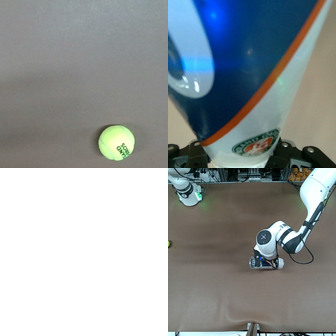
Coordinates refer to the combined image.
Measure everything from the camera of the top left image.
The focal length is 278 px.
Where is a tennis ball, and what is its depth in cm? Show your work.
Location: (116, 142)
Edges: (98, 143), (134, 143)
Apparent span = 134 − 98 = 36 px
Actual span ≈ 6.8 cm
Distance = focal length × actual span / apparent span = 278 × 6.8 / 36 = 52.5 cm
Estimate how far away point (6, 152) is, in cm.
58.8
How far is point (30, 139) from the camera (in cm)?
57.9
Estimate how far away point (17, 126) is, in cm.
57.0
